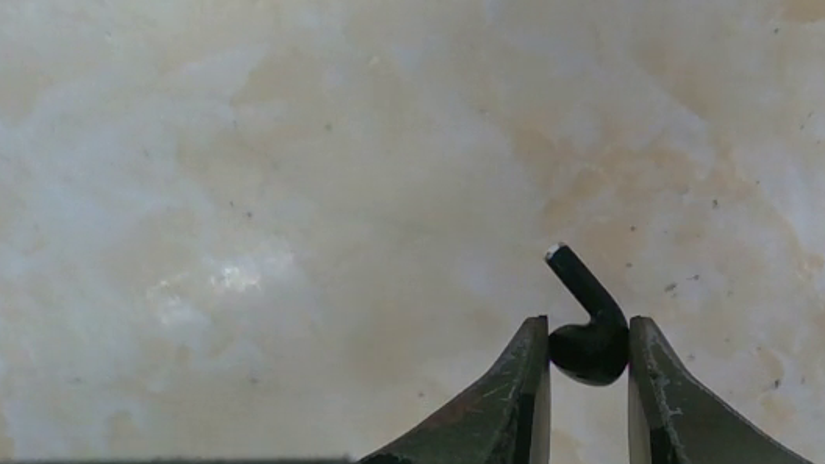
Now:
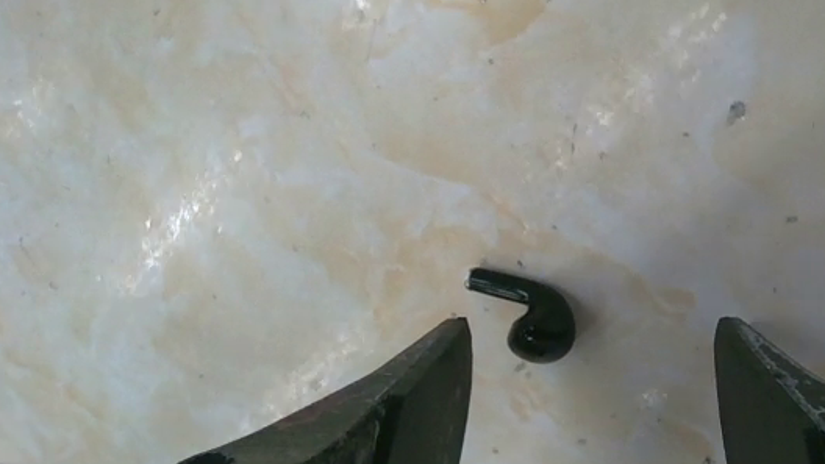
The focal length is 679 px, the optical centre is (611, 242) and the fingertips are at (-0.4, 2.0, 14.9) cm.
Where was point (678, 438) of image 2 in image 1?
[766, 362]
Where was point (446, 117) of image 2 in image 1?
[716, 57]
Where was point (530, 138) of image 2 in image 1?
[775, 106]
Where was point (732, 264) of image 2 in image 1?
out of view
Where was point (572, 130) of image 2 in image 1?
[808, 114]
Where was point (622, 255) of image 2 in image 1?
[795, 220]
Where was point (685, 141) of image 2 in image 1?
out of view
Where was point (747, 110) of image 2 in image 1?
out of view
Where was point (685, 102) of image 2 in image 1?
out of view
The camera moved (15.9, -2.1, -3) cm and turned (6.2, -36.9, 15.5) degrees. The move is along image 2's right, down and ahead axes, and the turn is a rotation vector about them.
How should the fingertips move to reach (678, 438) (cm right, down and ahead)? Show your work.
Match in image 1: (766, 362)
Lens distortion: small
With the camera's turn undone = (766, 362) rotated by (-6.2, 36.9, -15.5) degrees = (1492, 372)
Disparity in x = 1492 − 678 = 814 px
Pixels from centre = 1492 − 611 = 881 px
Depth = (focal length × move right − pixels from centre × move ahead) / disparity = (679 × 15.9 − 881 × (-3)) / 814 = (10796.1 − (-2643)) / 814 = 13439.1 / 814 = 16.5 cm
Right of the camera = (x − centre x) × depth / focal length = (678 − 611) × 16.5 / 679 = 1.6 cm
Down from the camera = (y − centre y) × depth / focal length = (438 − 242) × 16.5 / 679 = 4.8 cm
Offset = (right, down, depth) − fingertips = (1.6, 4.8, 16.5) − (-0.4, 2.0, 14.9) = (2.0, 2.8, 1.6) cm
Between the fingers? no
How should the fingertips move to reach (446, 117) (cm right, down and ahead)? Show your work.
Match in image 1: (716, 57)
Lens distortion: small
With the camera's turn undone = (716, 57) rotated by (-6.2, 36.9, -15.5) degrees = (1209, -18)
Disparity in x = 1209 − 446 = 763 px
Pixels from centre = 1209 − 611 = 598 px
Depth = (focal length × move right − pixels from centre × move ahead) / disparity = (679 × 15.9 − 598 × (-3)) / 763 = (10796.1 − (-1794)) / 763 = 12590.1 / 763 = 16.5 cm
Right of the camera = (x − centre x) × depth / focal length = (446 − 611) × 16.5 / 679 = -4.0 cm
Down from the camera = (y − centre y) × depth / focal length = (117 − 242) × 16.5 / 679 = -3.0 cm
Offset = (right, down, depth) − fingertips = (-4.0, -3.0, 16.5) − (-0.4, 2.0, 14.9) = (-3.6, -5.0, 1.6) cm
Between the fingers? no
